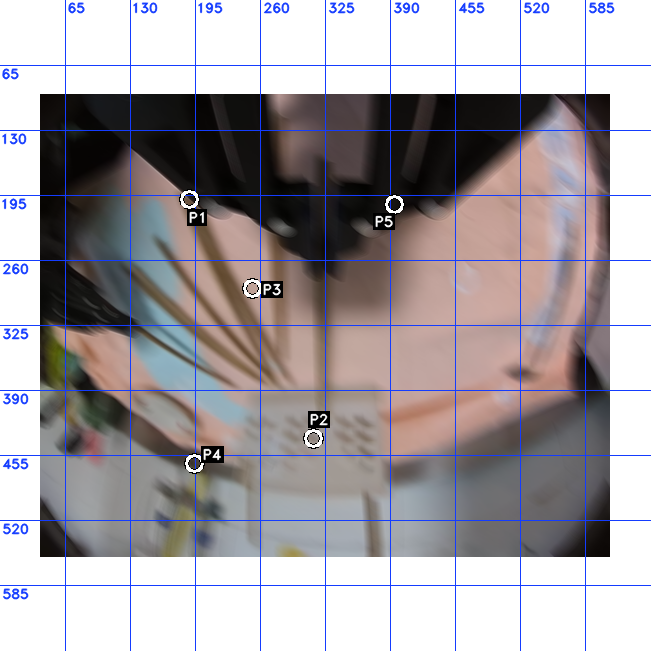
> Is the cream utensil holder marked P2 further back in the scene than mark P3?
yes
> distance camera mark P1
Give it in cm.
13.8 cm
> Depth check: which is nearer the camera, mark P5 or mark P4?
mark P5
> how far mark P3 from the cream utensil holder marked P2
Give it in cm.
17.7 cm
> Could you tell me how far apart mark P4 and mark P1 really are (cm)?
58.4 cm
